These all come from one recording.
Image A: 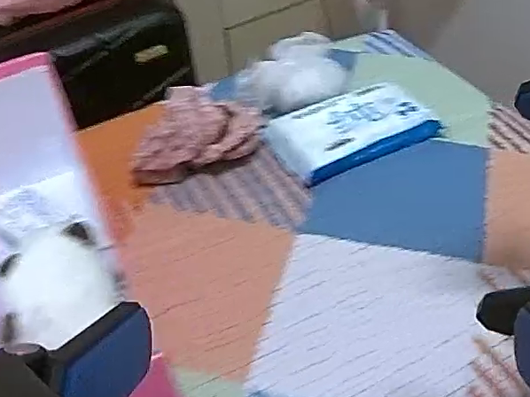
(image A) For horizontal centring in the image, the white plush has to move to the right.
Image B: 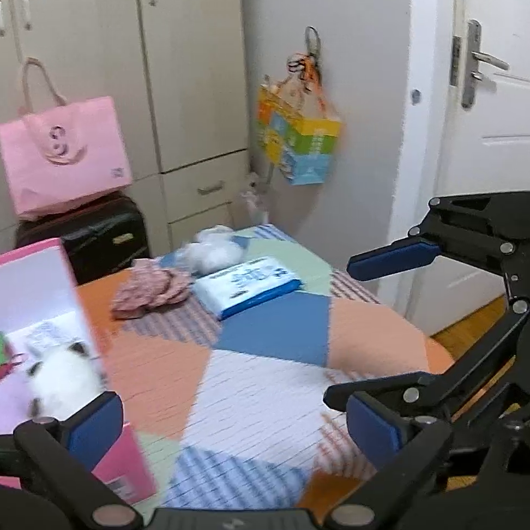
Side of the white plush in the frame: left.
